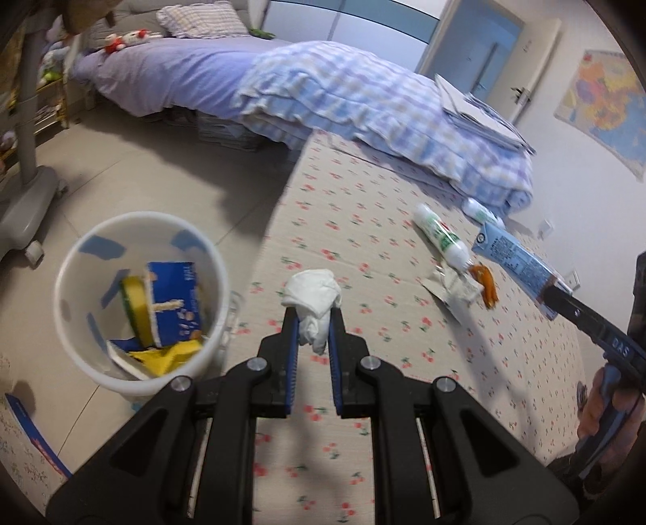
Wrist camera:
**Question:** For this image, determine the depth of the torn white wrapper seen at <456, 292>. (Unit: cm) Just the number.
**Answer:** 26.6

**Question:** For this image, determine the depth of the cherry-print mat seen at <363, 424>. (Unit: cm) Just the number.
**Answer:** 16.0

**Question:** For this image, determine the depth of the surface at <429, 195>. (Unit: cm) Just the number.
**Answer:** 43.3

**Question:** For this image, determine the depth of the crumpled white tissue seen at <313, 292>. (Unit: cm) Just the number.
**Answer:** 11.2

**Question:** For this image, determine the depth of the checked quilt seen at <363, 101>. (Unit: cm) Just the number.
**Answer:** 41.4

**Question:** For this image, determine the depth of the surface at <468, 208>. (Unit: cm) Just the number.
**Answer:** 42.6

